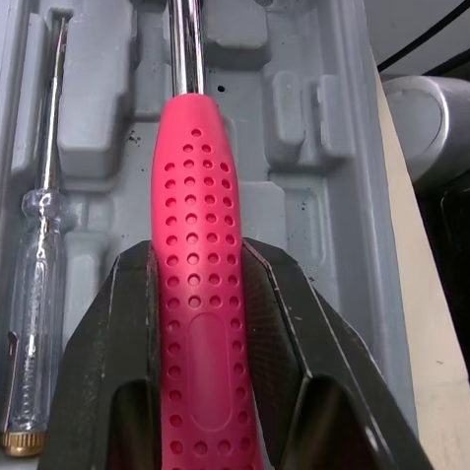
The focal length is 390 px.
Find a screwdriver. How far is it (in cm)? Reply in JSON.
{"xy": [208, 408], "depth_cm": 7.8}
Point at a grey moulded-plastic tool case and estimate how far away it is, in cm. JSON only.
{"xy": [291, 63], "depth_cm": 13.1}
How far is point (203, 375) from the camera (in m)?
0.080
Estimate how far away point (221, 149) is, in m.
0.102
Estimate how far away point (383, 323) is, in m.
0.104
